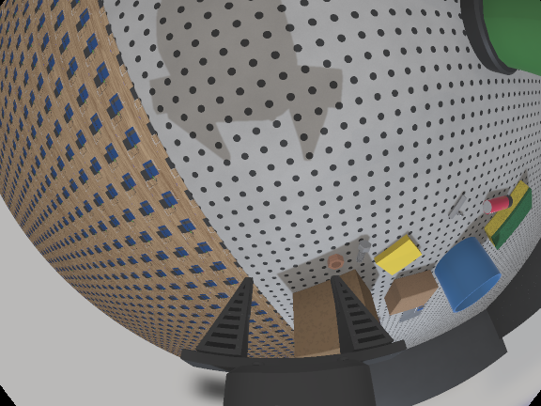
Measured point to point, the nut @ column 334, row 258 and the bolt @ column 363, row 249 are 3.2cm apart.
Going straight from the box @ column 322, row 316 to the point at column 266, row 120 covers 20.8cm.
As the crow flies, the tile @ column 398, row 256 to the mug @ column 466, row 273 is 11.8cm.
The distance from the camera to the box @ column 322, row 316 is 20.6cm.
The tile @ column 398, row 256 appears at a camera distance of 20.1cm.
